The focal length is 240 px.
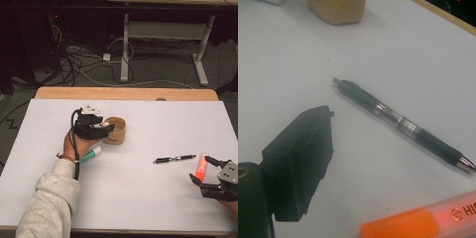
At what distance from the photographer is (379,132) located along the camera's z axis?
0.197 m

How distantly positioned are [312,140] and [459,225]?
4.19 inches

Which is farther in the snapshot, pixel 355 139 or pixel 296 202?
pixel 355 139

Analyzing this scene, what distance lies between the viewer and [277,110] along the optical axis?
200 millimetres

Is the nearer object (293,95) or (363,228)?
(363,228)

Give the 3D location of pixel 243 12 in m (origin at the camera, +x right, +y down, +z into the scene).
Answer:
(-0.135, -0.130, 0.307)

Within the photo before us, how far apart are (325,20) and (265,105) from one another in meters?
0.172

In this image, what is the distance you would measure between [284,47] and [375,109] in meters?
0.129

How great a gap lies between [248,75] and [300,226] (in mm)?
145

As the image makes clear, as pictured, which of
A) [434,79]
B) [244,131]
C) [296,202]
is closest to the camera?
[296,202]

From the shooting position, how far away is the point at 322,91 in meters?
0.225

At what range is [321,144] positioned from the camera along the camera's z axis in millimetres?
88

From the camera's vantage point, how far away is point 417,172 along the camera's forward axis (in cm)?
17.4

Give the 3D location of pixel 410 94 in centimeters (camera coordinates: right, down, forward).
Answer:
(5.5, -2.5, 24.0)

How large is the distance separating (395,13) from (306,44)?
0.190 meters

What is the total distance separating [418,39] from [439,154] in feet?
0.688

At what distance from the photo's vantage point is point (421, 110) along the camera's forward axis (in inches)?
8.81

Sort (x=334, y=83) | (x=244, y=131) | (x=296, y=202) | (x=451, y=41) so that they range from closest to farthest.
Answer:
1. (x=296, y=202)
2. (x=244, y=131)
3. (x=334, y=83)
4. (x=451, y=41)

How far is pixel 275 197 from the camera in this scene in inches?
2.78

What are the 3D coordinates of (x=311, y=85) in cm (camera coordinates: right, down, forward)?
(-4.1, -3.1, 22.7)

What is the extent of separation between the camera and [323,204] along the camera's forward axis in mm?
150

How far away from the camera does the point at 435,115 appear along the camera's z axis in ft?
0.729
